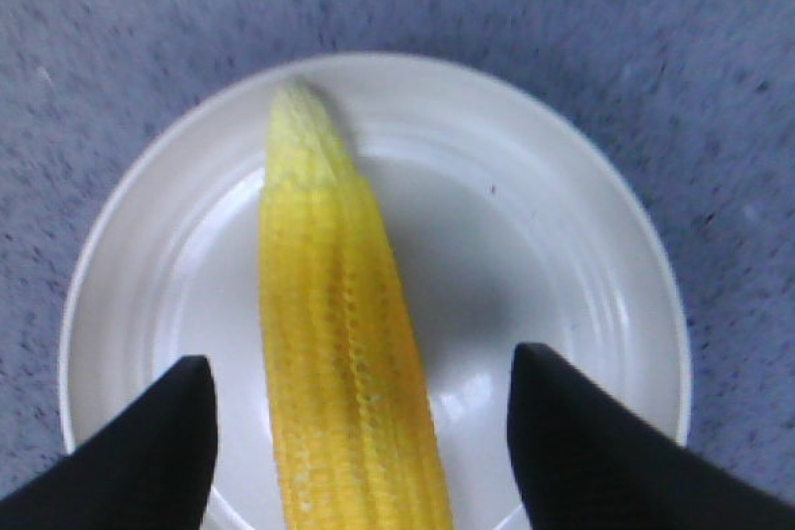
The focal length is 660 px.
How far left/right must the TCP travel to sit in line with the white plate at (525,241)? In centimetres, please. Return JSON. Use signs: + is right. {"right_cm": 5.6}
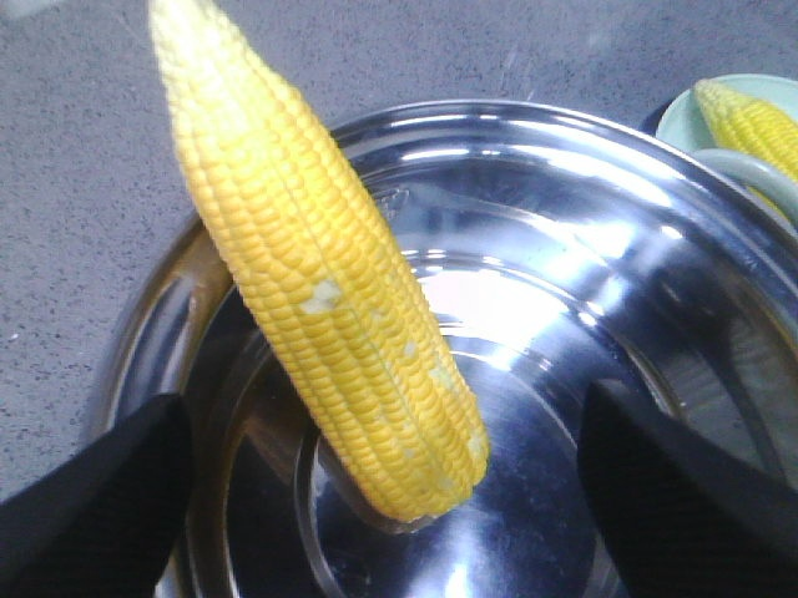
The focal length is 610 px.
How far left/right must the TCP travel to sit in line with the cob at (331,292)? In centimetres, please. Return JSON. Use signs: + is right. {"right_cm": -1.4}
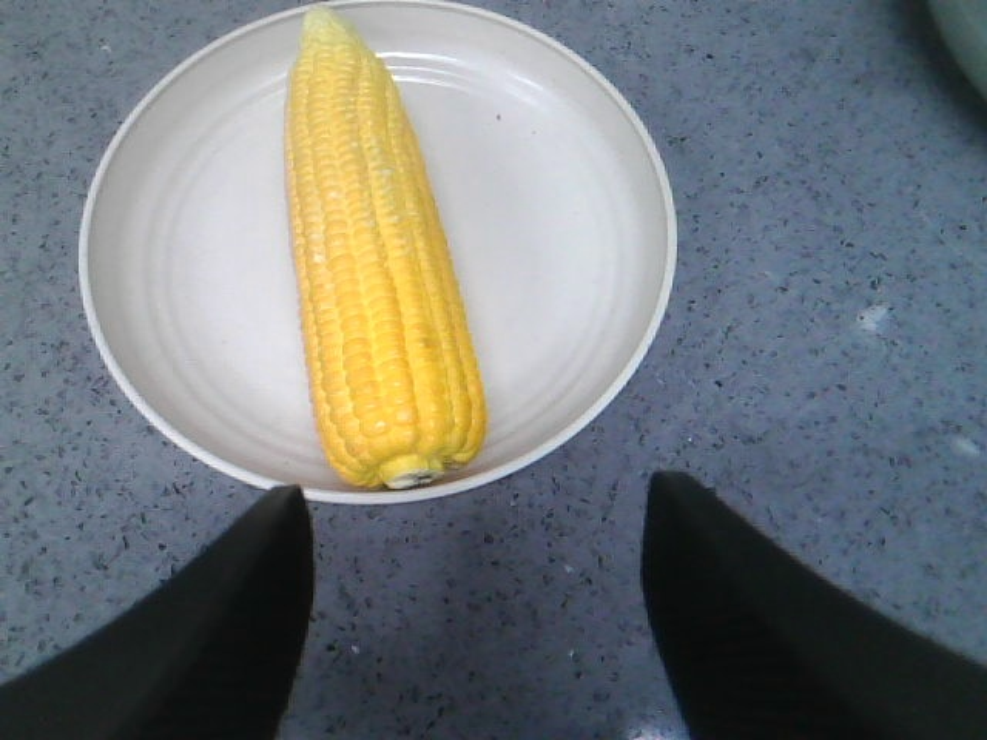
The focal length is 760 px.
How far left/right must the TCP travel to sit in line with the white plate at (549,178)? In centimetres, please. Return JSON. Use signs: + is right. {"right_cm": 3.0}
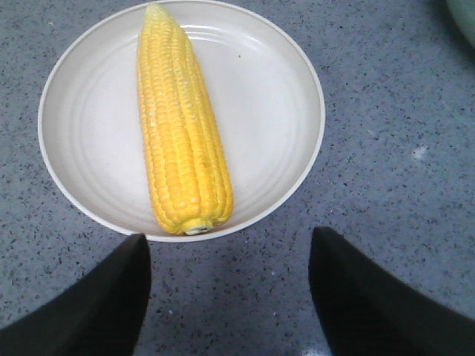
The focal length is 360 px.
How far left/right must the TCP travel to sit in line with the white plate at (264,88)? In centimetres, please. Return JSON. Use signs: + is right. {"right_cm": 3.0}
